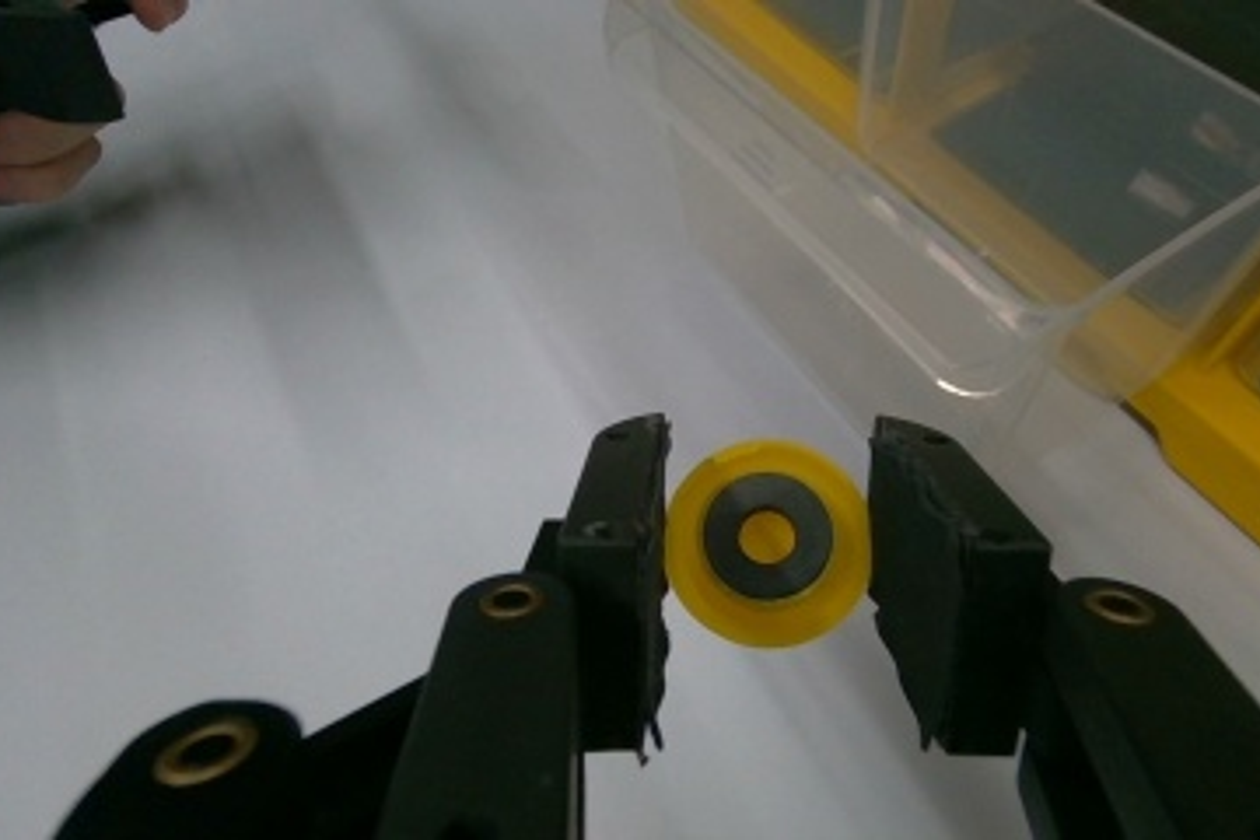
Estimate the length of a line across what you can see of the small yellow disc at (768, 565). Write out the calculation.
Real span ≈ 2.3 cm
Endpoints: (768, 442), (768, 645)
Span in the image = 645 - 442 = 203 px
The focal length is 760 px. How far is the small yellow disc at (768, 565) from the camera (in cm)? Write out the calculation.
Distance from the camera = focal length · real span / span in the image = 760 · 2.3 / 203 = 8.6 cm
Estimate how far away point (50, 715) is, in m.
0.196
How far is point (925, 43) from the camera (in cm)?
19.5
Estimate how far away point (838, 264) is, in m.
0.130
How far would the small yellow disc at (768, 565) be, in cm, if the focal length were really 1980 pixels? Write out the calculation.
Distance from the camera = focal length · real span / span in the image = 1980 · 2.3 / 203 = 22.4 cm
